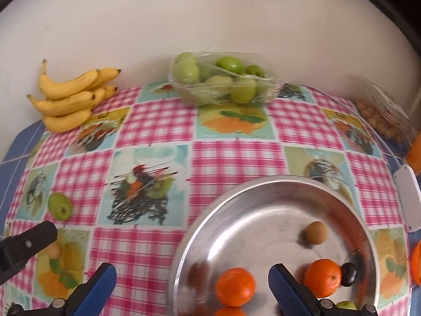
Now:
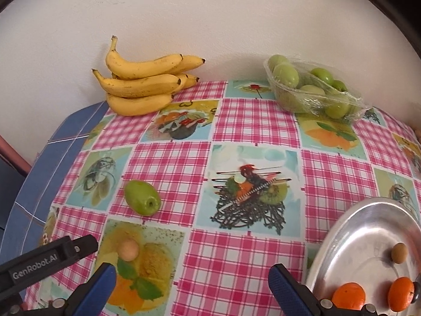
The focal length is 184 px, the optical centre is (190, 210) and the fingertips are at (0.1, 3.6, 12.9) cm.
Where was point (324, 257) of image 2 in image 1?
[190, 243]
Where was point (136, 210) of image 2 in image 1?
[55, 217]
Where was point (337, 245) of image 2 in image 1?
[218, 230]
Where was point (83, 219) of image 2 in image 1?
[26, 230]
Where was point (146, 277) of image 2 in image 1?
[67, 270]
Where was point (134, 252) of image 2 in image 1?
[58, 251]
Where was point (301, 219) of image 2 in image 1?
[184, 208]
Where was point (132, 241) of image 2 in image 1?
[54, 242]
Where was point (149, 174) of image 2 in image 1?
[68, 185]
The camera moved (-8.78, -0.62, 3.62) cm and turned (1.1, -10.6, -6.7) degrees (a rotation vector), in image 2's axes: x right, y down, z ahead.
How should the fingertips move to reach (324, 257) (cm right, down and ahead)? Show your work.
In image 1: (190, 243)
Lens distortion: too large to triangulate
Depth: about 12.2 cm
Right of the camera: about 11.3 cm
Down from the camera: about 4.0 cm
From the fingertips = (right, down, depth) - fingertips = (11.3, 4.0, 12.2) - (0.1, 3.6, 12.9) = (11.2, 0.4, -0.7) cm
Between the fingers? no
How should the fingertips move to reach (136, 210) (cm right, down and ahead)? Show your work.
In image 1: (55, 217)
Lens distortion: too large to triangulate
Depth: about 20.2 cm
Right of the camera: about -6.1 cm
Down from the camera: about 0.0 cm
From the fingertips = (right, down, depth) - fingertips = (-6.1, 0.0, 20.2) - (0.1, 3.6, 12.9) = (-6.2, -3.6, 7.3) cm
Between the fingers? no
